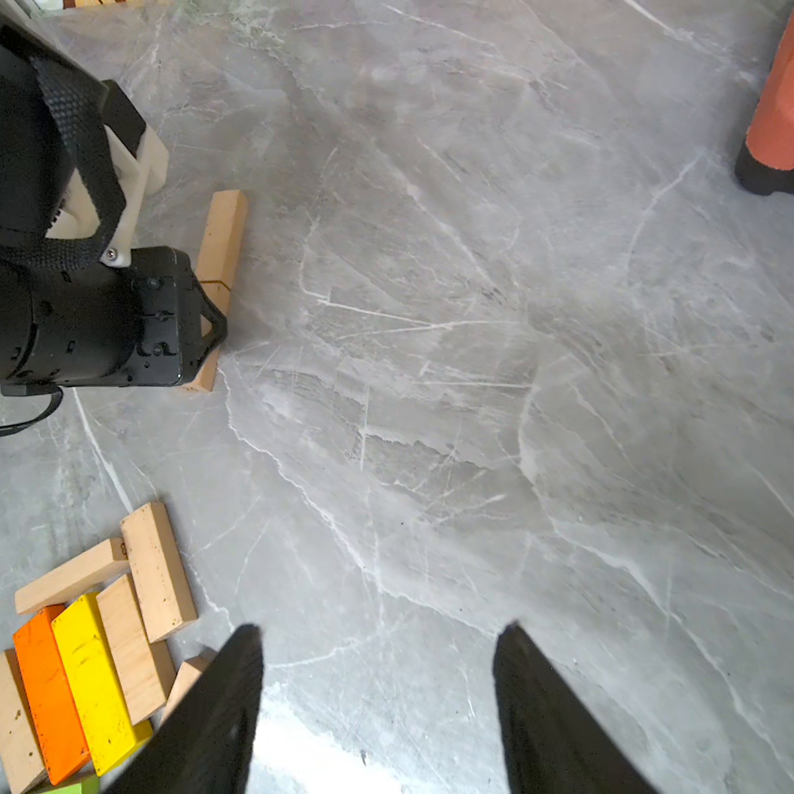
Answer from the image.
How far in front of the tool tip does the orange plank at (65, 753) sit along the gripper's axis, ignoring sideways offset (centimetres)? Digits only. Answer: 8.1
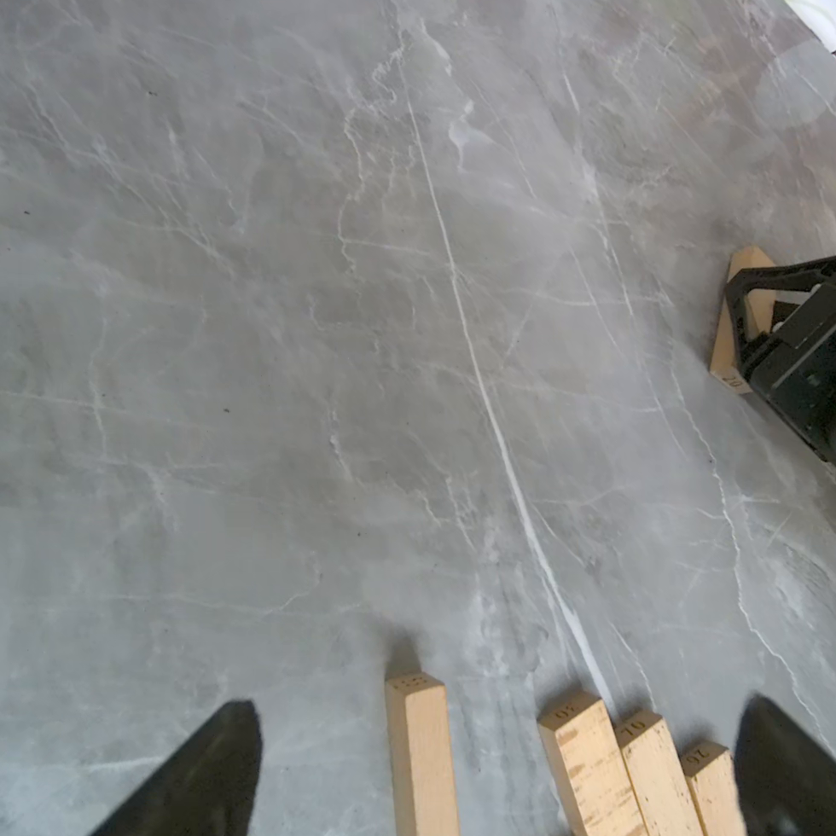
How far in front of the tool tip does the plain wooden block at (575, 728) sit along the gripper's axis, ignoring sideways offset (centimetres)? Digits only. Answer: 8.4
